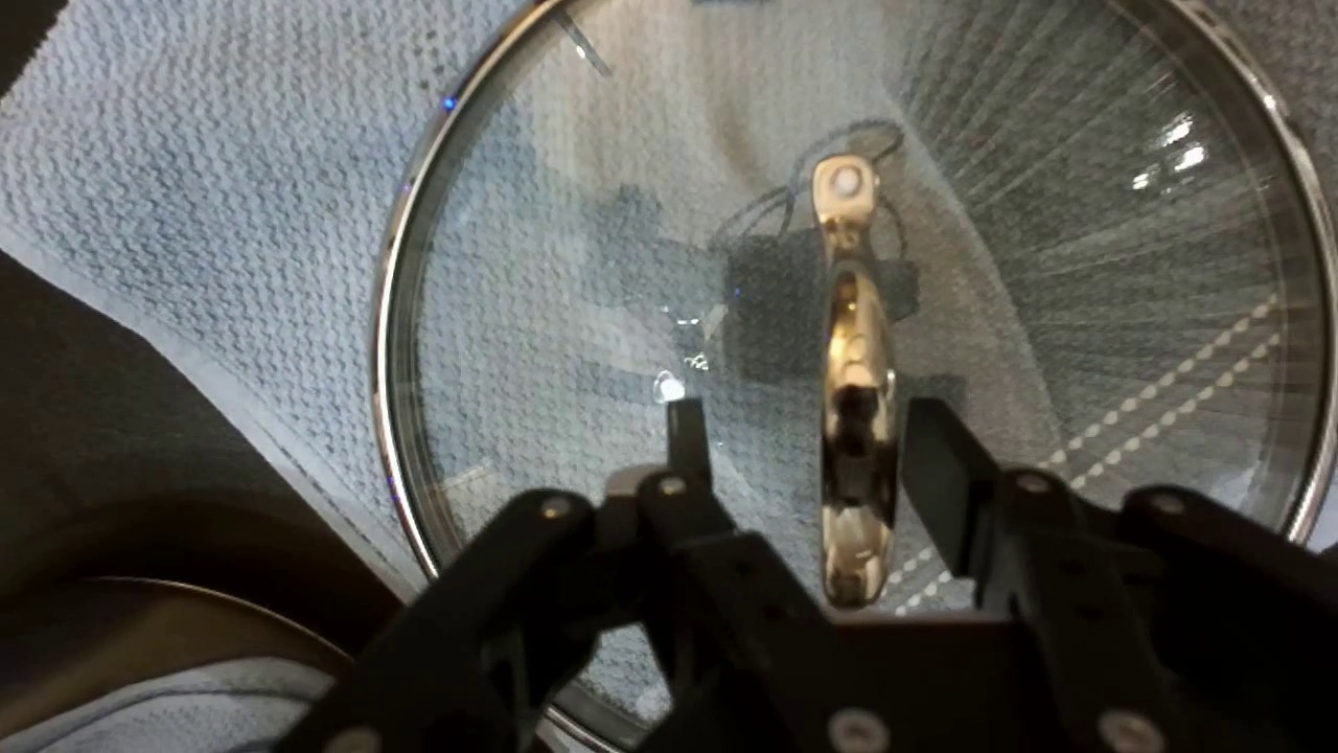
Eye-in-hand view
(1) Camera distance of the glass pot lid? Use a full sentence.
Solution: The glass pot lid lies at roughly 201 mm from the camera.
